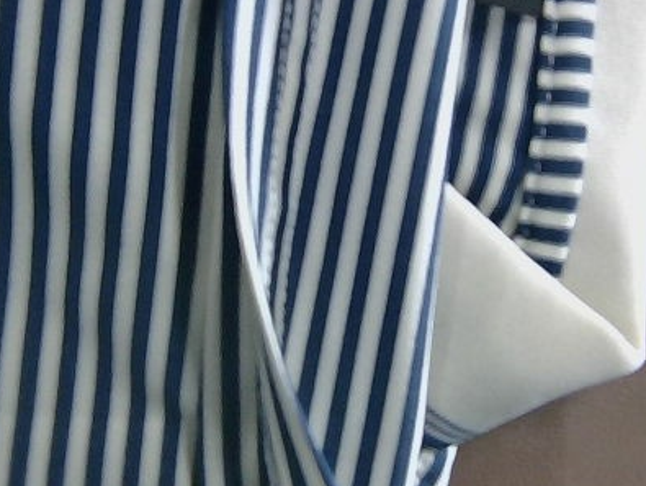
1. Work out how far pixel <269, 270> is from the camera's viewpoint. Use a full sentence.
The z-distance from the camera to pixel <269, 270> is 130 millimeters.
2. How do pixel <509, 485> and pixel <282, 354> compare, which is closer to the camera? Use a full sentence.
Of pixel <282, 354> and pixel <509, 485>, the one nearer the lens is pixel <282, 354>.
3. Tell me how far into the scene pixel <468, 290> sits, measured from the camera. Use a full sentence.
From the lens, pixel <468, 290> is about 139 millimeters away.
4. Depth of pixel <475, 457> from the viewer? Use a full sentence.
Pixel <475, 457> sits 155 millimeters from the camera.
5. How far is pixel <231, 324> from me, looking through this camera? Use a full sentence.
From the lens, pixel <231, 324> is about 131 millimeters away.
